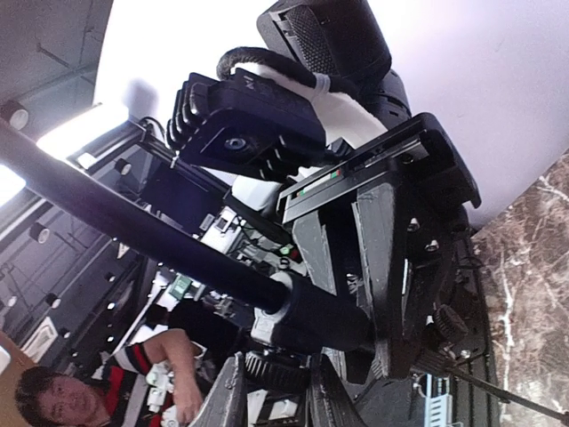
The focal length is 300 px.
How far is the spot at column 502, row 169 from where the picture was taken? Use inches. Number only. 18.6
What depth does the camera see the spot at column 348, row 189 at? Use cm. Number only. 13.1
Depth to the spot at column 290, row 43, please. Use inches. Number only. 6.6
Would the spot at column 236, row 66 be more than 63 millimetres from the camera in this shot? Yes.
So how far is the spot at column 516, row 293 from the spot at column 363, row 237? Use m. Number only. 0.423
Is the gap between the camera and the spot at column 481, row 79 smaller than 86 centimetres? Yes.
